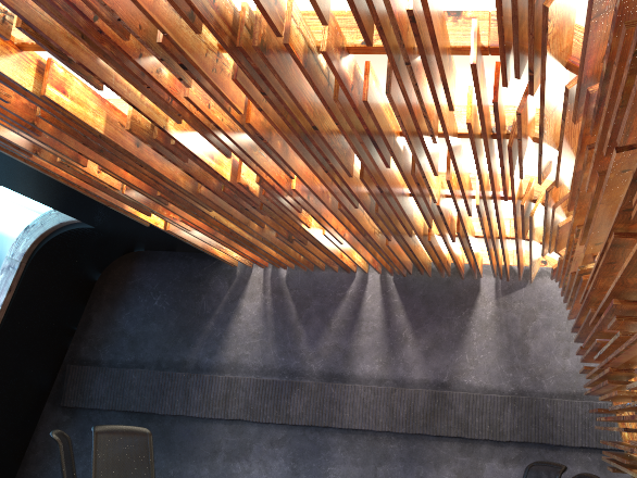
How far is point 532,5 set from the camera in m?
3.26

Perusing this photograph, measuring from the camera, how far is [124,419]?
10854 millimetres

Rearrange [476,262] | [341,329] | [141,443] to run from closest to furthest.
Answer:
[141,443], [476,262], [341,329]

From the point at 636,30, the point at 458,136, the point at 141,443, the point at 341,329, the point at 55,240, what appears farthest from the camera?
the point at 341,329

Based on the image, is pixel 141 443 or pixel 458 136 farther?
pixel 141 443

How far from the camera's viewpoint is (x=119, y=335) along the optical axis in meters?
11.0

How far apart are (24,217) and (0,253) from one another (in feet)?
2.09

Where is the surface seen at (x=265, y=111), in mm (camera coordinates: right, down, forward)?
(-269, -650, 4836)

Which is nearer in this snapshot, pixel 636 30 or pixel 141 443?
pixel 636 30

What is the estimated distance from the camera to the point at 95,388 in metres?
11.0

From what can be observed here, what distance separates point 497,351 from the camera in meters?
10.1

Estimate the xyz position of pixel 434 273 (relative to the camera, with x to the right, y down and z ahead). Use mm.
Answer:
(1259, 366, 10410)

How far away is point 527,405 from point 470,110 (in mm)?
5856

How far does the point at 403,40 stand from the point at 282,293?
7.15 metres

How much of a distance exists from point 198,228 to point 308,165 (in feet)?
9.72

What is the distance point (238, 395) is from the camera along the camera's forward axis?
1060 cm

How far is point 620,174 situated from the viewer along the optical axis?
3.86 meters

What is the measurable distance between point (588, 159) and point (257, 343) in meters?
6.74

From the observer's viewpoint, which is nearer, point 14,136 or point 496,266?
point 14,136

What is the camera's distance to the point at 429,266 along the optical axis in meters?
10.2

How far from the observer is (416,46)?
416cm

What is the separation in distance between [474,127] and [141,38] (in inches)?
74.8

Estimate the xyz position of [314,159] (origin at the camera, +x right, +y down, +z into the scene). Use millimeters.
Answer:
(-22, -482, 5734)
